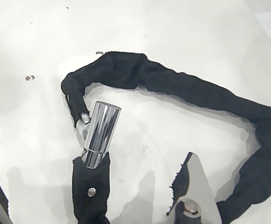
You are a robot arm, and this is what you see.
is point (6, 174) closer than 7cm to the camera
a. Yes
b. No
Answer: b
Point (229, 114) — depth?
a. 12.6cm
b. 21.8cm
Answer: b
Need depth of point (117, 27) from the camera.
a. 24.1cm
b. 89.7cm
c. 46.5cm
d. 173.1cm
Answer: a
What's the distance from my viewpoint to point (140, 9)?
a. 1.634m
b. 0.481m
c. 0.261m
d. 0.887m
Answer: c
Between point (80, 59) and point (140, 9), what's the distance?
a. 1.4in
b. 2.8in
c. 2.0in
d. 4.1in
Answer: d
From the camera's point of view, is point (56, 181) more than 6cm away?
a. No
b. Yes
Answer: b
